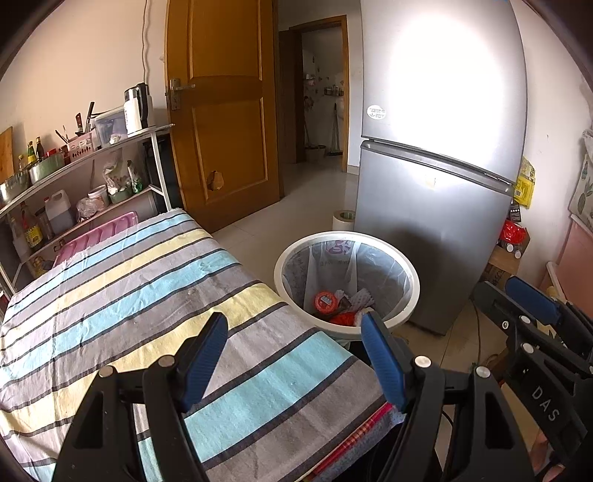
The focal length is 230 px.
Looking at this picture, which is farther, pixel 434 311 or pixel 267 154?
pixel 267 154

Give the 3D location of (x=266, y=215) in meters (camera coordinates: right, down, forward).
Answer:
(-0.190, -0.277, 1.597)

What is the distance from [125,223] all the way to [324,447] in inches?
46.47

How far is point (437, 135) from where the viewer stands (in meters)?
0.44

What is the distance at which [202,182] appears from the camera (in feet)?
4.03

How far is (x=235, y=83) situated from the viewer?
1056mm

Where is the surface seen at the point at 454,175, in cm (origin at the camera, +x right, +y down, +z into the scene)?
(42.3, -20.6, 46.1)

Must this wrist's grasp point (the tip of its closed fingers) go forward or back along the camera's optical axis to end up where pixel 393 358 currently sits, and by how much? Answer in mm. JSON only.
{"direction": "back", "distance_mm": 57}

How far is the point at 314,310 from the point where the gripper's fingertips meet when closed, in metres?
0.37

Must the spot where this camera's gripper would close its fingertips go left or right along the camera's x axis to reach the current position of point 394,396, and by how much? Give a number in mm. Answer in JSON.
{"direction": "right", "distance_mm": 37}

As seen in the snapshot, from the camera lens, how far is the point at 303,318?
246mm

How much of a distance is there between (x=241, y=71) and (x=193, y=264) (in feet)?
4.45

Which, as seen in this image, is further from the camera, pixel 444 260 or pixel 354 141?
pixel 354 141

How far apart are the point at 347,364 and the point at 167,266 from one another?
29.1cm

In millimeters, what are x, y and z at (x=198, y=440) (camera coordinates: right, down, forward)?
(-77, 152, 128)

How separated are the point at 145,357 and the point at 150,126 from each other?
0.99 meters

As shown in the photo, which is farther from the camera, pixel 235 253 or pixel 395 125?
pixel 235 253

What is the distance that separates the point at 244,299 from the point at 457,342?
0.89m

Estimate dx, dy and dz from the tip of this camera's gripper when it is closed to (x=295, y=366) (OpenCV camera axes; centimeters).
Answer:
(0.2, 6.9, 6.3)

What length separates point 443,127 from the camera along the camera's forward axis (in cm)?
42.2

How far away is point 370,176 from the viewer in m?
0.65

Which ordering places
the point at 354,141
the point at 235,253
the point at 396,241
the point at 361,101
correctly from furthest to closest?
1. the point at 354,141
2. the point at 361,101
3. the point at 235,253
4. the point at 396,241

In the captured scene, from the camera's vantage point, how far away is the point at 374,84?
1.597 ft

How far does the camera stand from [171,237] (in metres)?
0.39

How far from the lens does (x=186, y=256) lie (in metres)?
0.34

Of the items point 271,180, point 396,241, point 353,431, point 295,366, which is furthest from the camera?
point 271,180

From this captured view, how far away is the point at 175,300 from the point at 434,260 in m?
0.69
